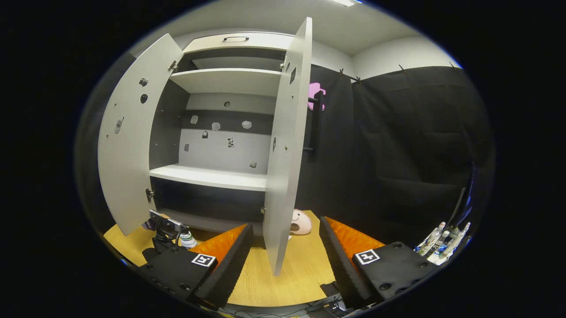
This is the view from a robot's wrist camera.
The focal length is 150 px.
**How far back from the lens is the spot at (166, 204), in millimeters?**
513 mm

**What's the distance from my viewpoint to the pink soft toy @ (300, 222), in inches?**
29.0 in

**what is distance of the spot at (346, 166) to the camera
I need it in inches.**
44.1 in

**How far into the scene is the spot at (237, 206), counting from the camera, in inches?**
29.9 in

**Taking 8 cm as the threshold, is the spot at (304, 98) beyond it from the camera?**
Yes

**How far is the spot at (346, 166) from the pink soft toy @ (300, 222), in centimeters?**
67.8 cm

